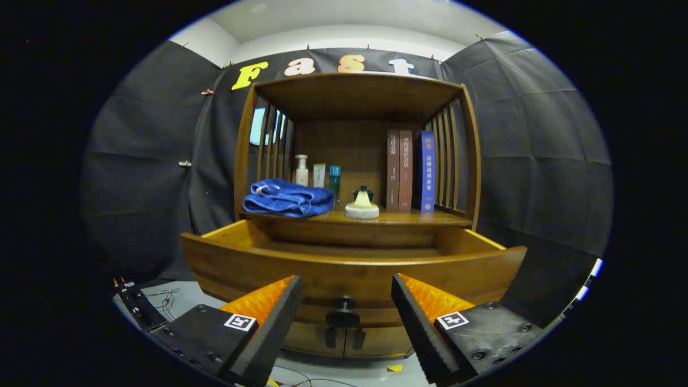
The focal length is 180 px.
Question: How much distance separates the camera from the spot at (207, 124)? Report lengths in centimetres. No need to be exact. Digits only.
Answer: 101

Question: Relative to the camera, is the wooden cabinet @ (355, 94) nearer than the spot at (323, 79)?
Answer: No

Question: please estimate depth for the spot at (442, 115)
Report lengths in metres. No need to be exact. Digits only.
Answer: 0.48

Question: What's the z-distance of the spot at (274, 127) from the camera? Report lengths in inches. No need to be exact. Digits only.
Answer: 21

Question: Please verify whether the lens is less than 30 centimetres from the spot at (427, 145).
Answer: No

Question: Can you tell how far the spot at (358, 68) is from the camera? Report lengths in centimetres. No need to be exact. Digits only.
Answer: 109

